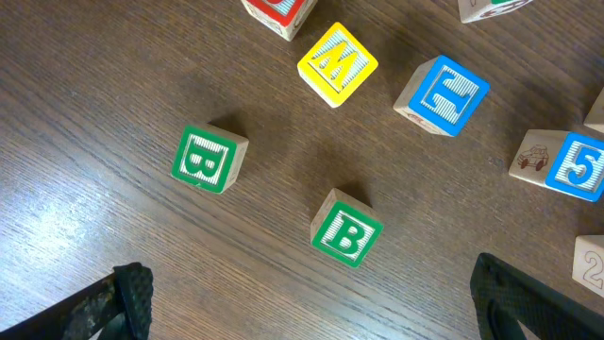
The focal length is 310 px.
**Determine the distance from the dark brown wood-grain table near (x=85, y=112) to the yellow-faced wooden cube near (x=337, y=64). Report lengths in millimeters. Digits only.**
162

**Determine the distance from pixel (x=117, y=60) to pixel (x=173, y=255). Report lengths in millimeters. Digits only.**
130

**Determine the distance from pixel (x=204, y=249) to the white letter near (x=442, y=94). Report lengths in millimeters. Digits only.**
172

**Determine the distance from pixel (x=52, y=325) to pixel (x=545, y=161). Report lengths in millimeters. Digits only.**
208

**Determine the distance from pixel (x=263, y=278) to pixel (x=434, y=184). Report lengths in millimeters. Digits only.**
127

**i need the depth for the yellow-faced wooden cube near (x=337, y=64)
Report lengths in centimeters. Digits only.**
15.3

